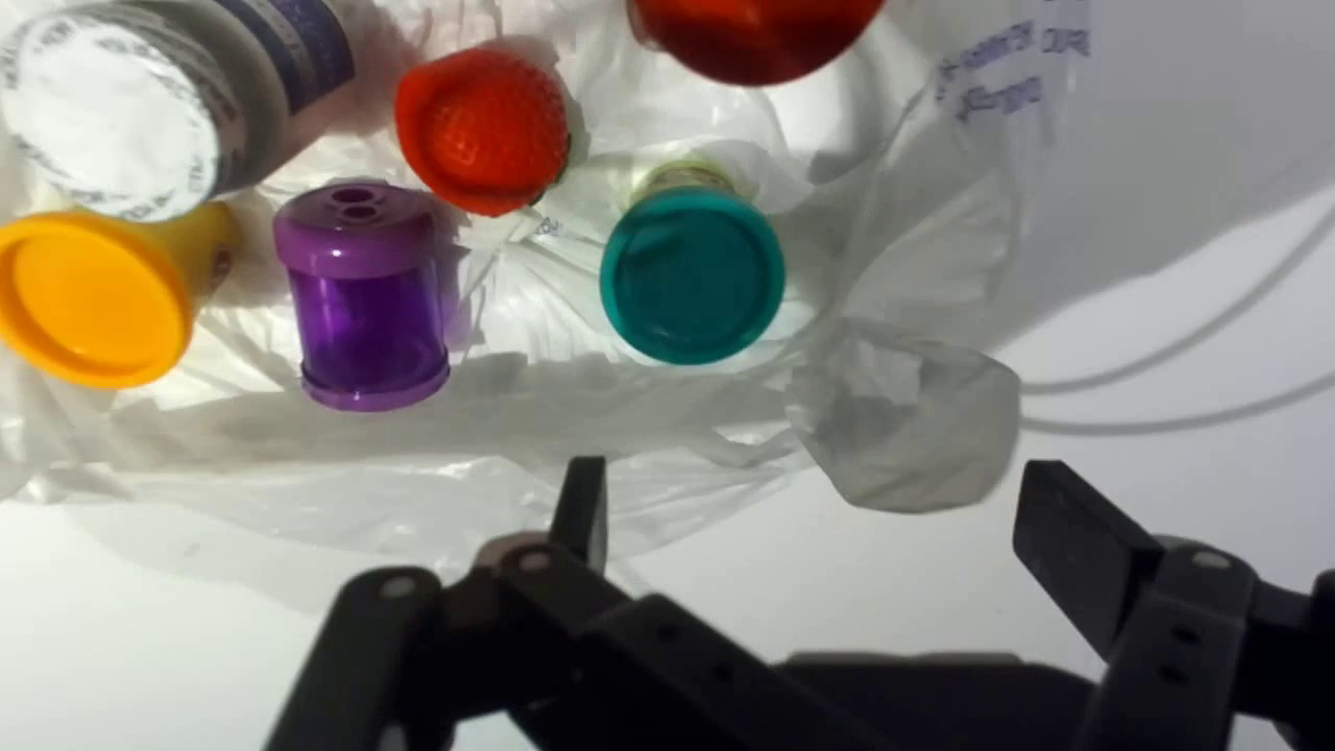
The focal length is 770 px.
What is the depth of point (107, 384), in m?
0.215
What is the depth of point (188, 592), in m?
0.351
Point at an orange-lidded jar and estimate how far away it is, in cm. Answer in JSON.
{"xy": [91, 301], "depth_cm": 20.6}
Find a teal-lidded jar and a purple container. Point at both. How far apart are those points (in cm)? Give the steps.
Teal-lidded jar: pixel (692, 275), depth ≈ 20.6 cm
Purple container: pixel (365, 301), depth ≈ 22.2 cm
Difference across the image ≈ 9.5 cm
Depth difference = 22.2 - 20.6 = 1.6 cm
Total distance = √(difference across the image² + depth difference²) = √(9.5² + 1.6²) = 9.6 cm
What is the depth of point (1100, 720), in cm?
7.5
